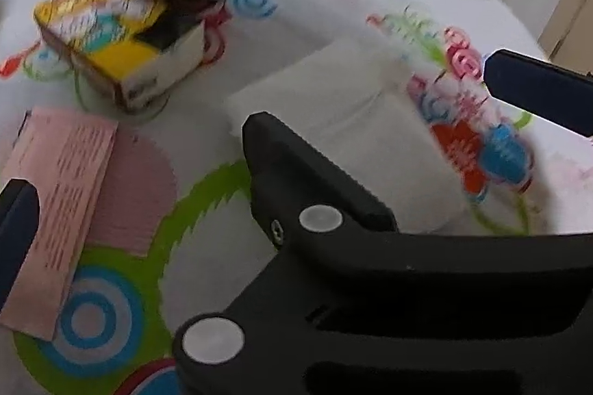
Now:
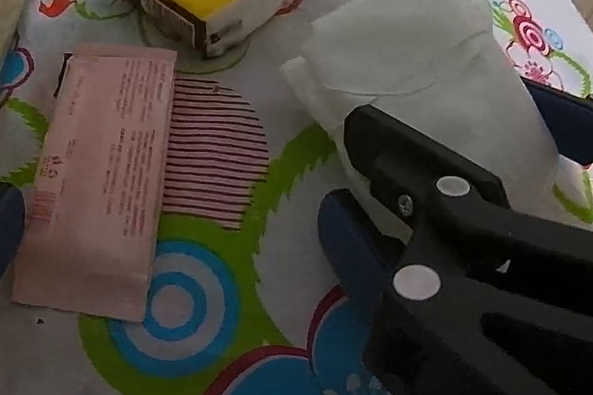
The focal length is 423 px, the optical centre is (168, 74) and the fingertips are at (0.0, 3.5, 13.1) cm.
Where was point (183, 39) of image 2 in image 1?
[109, 95]
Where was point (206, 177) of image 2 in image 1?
[123, 215]
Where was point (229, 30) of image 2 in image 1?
[145, 88]
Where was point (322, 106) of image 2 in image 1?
[230, 152]
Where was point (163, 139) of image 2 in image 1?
[91, 188]
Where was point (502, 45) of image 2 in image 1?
[429, 80]
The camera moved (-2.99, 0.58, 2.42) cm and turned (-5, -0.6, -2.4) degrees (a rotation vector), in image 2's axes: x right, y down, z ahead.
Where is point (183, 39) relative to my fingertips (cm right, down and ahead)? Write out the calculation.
In image 1: (109, 95)
Lens distortion: small
With the camera's turn undone = (109, 95) rotated by (5, 0.6, 2.4) degrees = (113, 56)
Shift in x = 113 - 183 = -70 px
Pixels from centre = 113 - 168 = -55 px
Depth = (focal length * move right - pixels from centre * move ahead) / shift = (423 * (-2.99) - (-55) * 2.42) / (-70) = (-1264.77 - (-133.1)) / (-70) = -1131.67 / (-70) = 16.2 cm
Right of the camera = (x - centre x) * depth / focal length = (183 - 168) * 16.2 / 423 = 0.6 cm
Down from the camera = (y - centre y) * depth / focal length = (39 - 74) * 16.2 / 423 = -1.3 cm
Offset = (right, down, depth) - fingertips = (0.6, -1.3, 16.2) - (0.0, 3.5, 13.1) = (0.6, -4.8, 3.1) cm
Between the fingers? no
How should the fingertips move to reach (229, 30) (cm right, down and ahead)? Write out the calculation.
In image 1: (145, 88)
Lens distortion: small
With the camera's turn undone = (145, 88) rotated by (5, 0.6, 2.4) degrees = (150, 50)
Shift in x = 150 - 229 = -79 px
Pixels from centre = 150 - 168 = -18 px
Depth = (focal length * move right - pixels from centre * move ahead) / shift = (423 * (-2.99) - (-18) * 2.42) / (-79) = (-1264.77 - (-43.56)) / (-79) = -1221.21 / (-79) = 15.5 cm
Right of the camera = (x - centre x) * depth / focal length = (229 - 168) * 15.5 / 423 = 2.2 cm
Down from the camera = (y - centre y) * depth / focal length = (30 - 74) * 15.5 / 423 = -1.6 cm
Offset = (right, down, depth) - fingertips = (2.2, -1.6, 15.5) - (0.0, 3.5, 13.1) = (2.2, -5.1, 2.4) cm
Between the fingers? no
